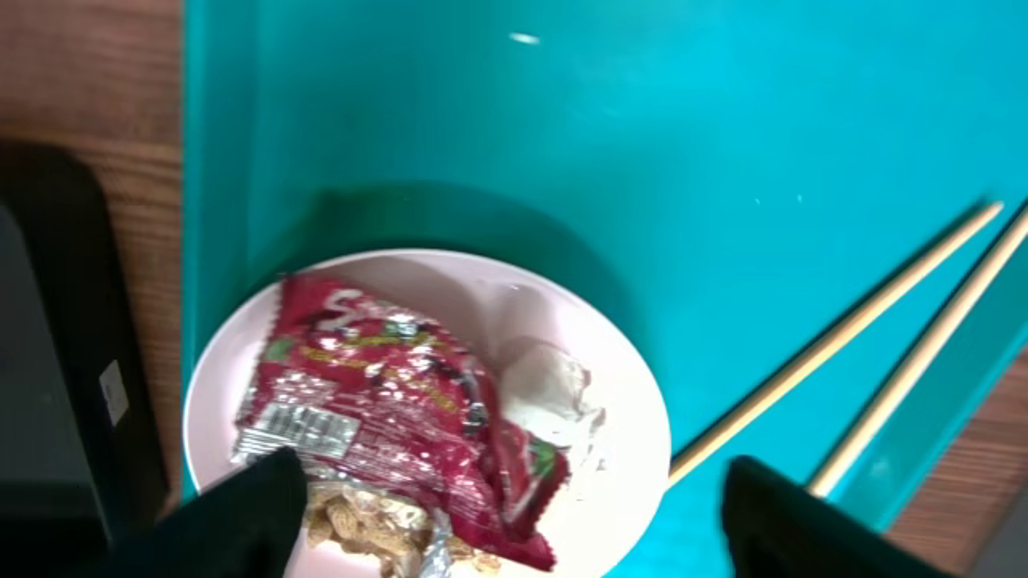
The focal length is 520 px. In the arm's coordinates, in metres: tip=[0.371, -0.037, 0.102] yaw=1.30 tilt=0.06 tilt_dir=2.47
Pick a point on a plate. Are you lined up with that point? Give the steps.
Plate: pixel (501, 307)
Where the gripper would land: (507, 287)
Error right in the image ~ -0.002 m
Error up in the image ~ -0.009 m
Image right, in the arm's axes = (cos(yaw), sin(yaw)) = (cos(1.30), sin(1.30)) = (0.267, 0.964)
Image up, in the arm's axes = (-sin(yaw), cos(yaw)) = (-0.964, 0.267)
Move = error right * image right + error up * image up = -0.002 * (0.267, 0.964) + (-0.009) * (-0.964, 0.267) = (0.008, -0.004) m
Target = tip + move = (0.371, -0.037) + (0.008, -0.004) = (0.379, -0.041) m
Length of the move = sqrt(0.008**2 + (-0.004)**2) = 0.009 m
Lined up (within 0.02 m)? 0.009 < 0.02, so yes
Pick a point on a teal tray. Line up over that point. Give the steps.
Teal tray: pixel (709, 154)
Where the gripper would land: (507, 287)
Error right in the image ~ 0.068 m
Error up in the image ~ 0.043 m
Image right, in the arm's axes = (cos(yaw), sin(yaw)) = (cos(1.30), sin(1.30)) = (0.267, 0.964)
Image up, in the arm's axes = (-sin(yaw), cos(yaw)) = (-0.964, 0.267)
Move = error right * image right + error up * image up = 0.068 * (0.267, 0.964) + 0.043 * (-0.964, 0.267) = (-0.023, 0.077) m
Target = tip + move = (0.371, -0.037) + (-0.023, 0.077) = (0.348, 0.040) m
Length of the move = sqrt((-0.023)**2 + 0.077**2) = 0.080 m
Lined up already (within 0.02 m)? 0.080 >= 0.02, so no
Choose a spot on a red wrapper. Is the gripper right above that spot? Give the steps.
Red wrapper: pixel (373, 394)
Where the gripper would land: (507, 287)
Error right in the image ~ -0.047 m
Error up in the image ~ -0.037 m
Image right, in the arm's axes = (cos(yaw), sin(yaw)) = (cos(1.30), sin(1.30)) = (0.267, 0.964)
Image up, in the arm's axes = (-sin(yaw), cos(yaw)) = (-0.964, 0.267)
Move = error right * image right + error up * image up = -0.047 * (0.267, 0.964) + (-0.037) * (-0.964, 0.267) = (0.023, -0.055) m
Target = tip + move = (0.371, -0.037) + (0.023, -0.055) = (0.394, -0.092) m
Length of the move = sqrt(0.023**2 + (-0.055)**2) = 0.060 m
Lined up (within 0.02 m)? 0.060 >= 0.02, so no
